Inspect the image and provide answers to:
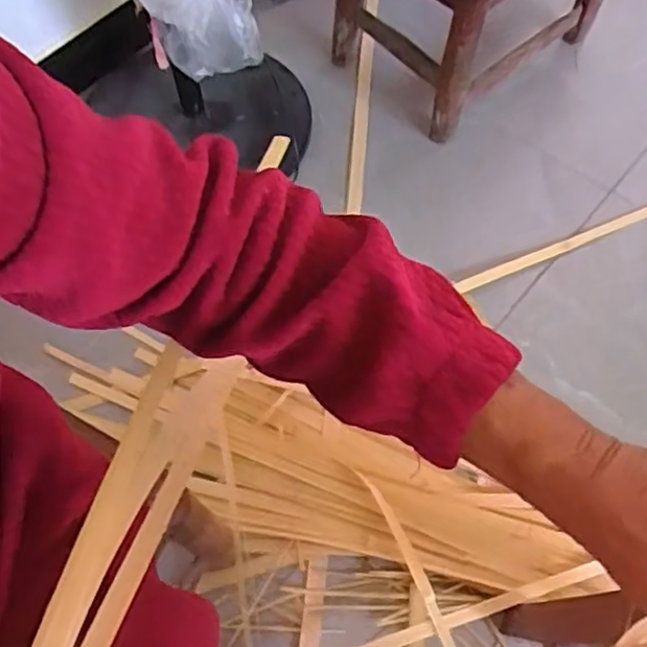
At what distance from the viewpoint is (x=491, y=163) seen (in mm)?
1047

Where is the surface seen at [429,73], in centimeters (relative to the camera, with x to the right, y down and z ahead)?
(16.8, -40.1, 106.9)

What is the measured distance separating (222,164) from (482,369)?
151 mm

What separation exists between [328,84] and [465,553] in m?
0.806

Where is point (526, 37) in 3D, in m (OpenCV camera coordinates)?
(0.327, -0.463, 1.086)

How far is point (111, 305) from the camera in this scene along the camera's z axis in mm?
292

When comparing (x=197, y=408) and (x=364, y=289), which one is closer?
(x=364, y=289)

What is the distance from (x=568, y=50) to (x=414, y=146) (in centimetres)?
35.6

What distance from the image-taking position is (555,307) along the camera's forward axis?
3.063 ft

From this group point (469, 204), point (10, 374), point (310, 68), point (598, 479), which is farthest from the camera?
point (310, 68)

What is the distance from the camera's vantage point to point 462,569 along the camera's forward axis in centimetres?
74.7

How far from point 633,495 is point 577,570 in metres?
0.547

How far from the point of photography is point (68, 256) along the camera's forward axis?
24.0 centimetres

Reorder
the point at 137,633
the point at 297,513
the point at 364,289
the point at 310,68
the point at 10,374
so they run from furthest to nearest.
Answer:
the point at 310,68
the point at 297,513
the point at 10,374
the point at 137,633
the point at 364,289

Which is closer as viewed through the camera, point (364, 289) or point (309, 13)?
point (364, 289)

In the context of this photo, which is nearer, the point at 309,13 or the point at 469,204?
the point at 469,204

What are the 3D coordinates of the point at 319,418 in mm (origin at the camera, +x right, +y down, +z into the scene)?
(-6, 124, 863)

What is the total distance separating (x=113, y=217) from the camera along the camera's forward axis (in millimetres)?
249

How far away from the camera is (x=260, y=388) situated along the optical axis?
2.821ft

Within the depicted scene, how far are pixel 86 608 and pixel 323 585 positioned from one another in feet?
1.654

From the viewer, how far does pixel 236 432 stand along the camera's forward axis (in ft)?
2.764

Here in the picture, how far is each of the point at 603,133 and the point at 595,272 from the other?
0.252 meters

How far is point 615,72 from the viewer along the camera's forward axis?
108.6 cm
